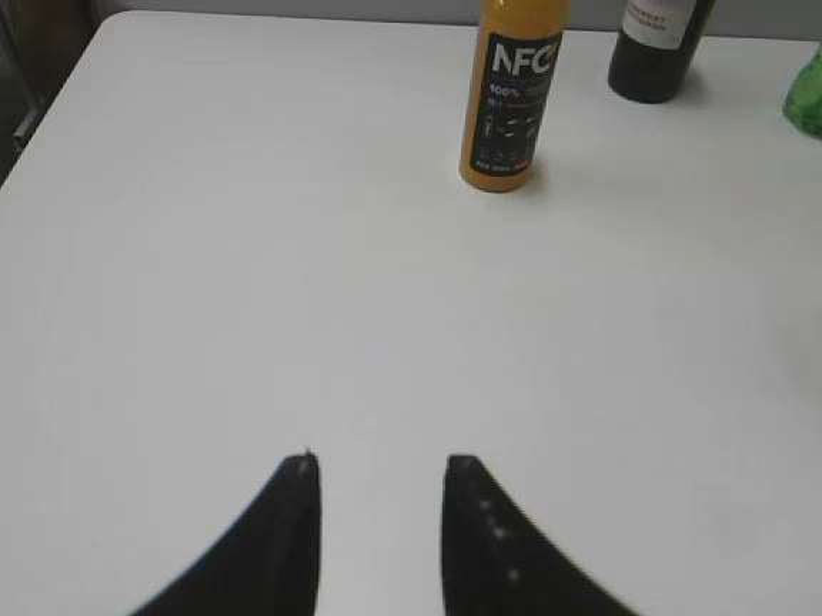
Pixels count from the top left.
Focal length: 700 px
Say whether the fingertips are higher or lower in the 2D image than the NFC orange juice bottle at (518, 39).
lower
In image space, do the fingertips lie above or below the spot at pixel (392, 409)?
below
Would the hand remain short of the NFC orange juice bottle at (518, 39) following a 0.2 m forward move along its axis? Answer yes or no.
yes
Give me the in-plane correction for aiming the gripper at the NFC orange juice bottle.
0.086 m right, 0.084 m up
